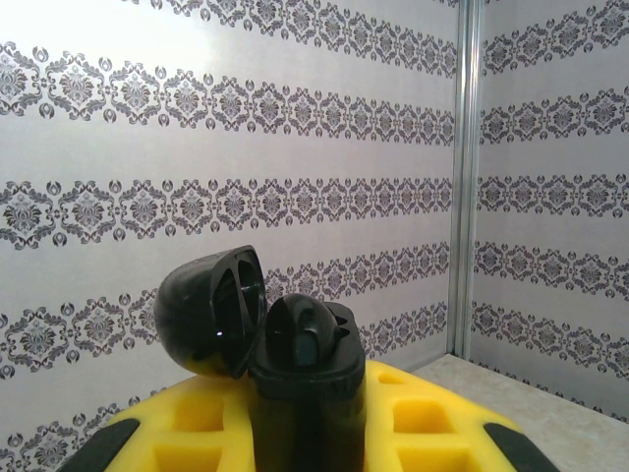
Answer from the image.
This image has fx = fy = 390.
What distance separates the spot at (x=93, y=132) from the camera?
=> about 42.6cm
Tell me how far into the scene the spot at (x=136, y=30) sits, measured from the camera.
=> about 44.1cm
does the camera sit more than 50cm from the spot at (x=560, y=269)
(yes/no)
=> yes
Work out how far the spot at (x=302, y=112) is from the camera's viewpoint.
=> about 58.5cm
Give me the range from the camera to the spot at (x=451, y=156).
=> about 81.1cm
Depth reading at the spot at (x=44, y=42)?
=> about 39.3cm
